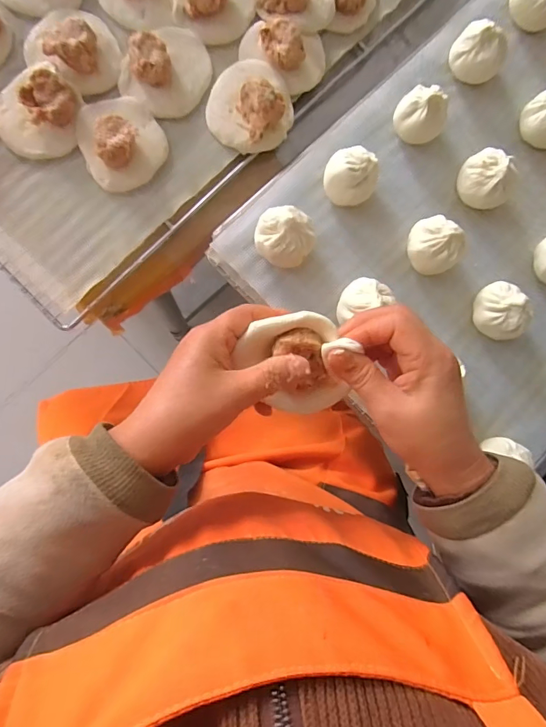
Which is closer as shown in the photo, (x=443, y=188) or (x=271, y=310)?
(x=271, y=310)

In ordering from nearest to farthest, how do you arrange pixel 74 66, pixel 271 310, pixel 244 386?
pixel 244 386, pixel 271 310, pixel 74 66

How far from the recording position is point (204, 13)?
0.43 metres

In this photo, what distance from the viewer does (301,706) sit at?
0.518ft

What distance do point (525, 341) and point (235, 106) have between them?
0.39 meters

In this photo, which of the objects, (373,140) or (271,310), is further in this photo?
(373,140)

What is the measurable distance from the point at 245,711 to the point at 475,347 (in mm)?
389

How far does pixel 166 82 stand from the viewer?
0.43m

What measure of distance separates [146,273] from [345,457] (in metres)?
0.29

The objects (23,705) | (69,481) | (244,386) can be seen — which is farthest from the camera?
(244,386)

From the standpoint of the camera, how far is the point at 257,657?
0.533 ft

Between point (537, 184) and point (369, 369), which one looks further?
point (537, 184)

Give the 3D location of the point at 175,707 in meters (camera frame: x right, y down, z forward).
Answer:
(-0.034, 0.121, 0.150)

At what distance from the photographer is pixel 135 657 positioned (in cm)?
17.0

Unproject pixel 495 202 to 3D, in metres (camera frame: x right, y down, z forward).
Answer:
(0.225, -0.163, 0.430)

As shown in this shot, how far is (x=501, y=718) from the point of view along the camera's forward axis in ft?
0.54

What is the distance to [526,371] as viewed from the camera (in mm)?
441

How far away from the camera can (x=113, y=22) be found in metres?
0.44

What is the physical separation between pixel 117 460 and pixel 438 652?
7.09 inches

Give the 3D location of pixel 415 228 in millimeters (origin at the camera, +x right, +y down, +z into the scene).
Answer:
(140, -132, 417)

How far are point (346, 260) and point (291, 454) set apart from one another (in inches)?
8.62

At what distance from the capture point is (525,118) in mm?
451

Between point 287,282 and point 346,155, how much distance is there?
0.13 metres
